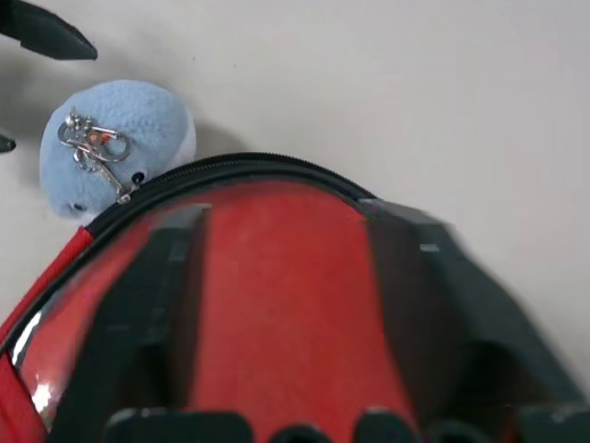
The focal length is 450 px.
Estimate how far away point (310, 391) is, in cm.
12.0
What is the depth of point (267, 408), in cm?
11.9
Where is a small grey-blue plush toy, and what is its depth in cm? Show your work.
Location: (118, 133)
Edge pixels: (39, 178), (184, 105)
Span in pixels = √((184 - 39)² + (178 - 105)²) = 162 px
True span ≈ 7.3 cm
Depth = focal length · true span / span in pixels = 450 · 7.3 / 162 = 20.3 cm
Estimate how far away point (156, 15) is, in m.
0.349
